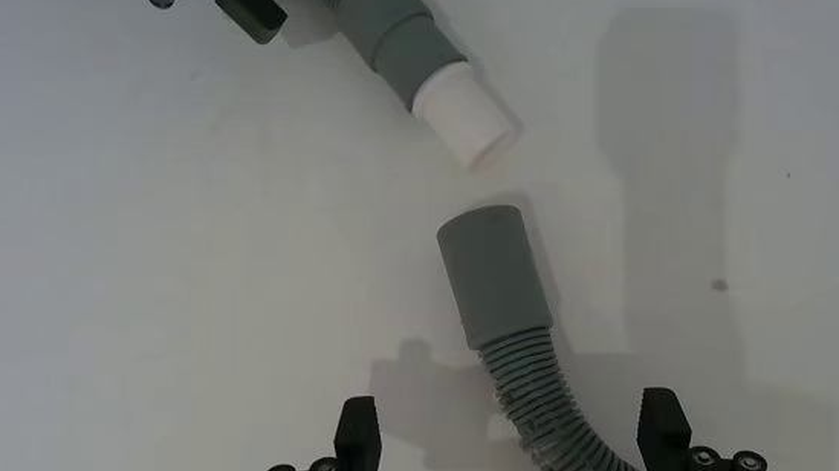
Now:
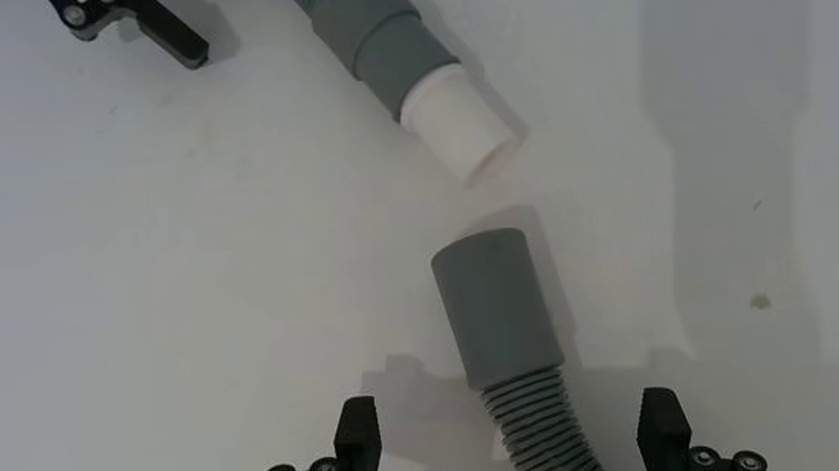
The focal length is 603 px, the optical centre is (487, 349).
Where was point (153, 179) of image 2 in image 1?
[174, 148]
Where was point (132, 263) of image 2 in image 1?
[148, 225]
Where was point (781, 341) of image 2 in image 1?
[738, 317]
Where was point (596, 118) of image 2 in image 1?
[586, 118]
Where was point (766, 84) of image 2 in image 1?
[730, 99]
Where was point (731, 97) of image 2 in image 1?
[700, 107]
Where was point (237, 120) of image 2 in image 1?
[259, 99]
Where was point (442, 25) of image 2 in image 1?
[452, 28]
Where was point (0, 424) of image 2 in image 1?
[5, 374]
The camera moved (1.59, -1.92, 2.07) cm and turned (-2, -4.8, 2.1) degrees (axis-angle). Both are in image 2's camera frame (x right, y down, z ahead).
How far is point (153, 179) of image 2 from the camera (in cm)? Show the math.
Match in image 1: (174, 148)
Lens distortion: small
With the camera's turn undone = (174, 148) rotated by (2, 4.8, -2.1) degrees = (225, 143)
Shift in x = 225 - 153 = 72 px
Pixels from centre = 225 - 487 = -262 px
Depth = (focal length × move right - pixels from centre × move ahead) / shift = (603 × 1.59 - (-262) × 2.07) / 72 = (958.77 - (-542.34)) / 72 = 1501.11 / 72 = 20.8 cm
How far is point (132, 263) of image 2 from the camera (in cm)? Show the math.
Match in image 1: (148, 225)
Lens distortion: small
With the camera's turn undone = (148, 225) rotated by (2, 4.8, -2.1) degrees = (205, 220)
Shift in x = 205 - 132 = 73 px
Pixels from centre = 205 - 487 = -282 px
Depth = (focal length × move right - pixels from centre × move ahead) / shift = (603 × 1.59 - (-282) × 2.07) / 73 = (958.77 - (-583.74)) / 73 = 1542.51 / 73 = 21.1 cm
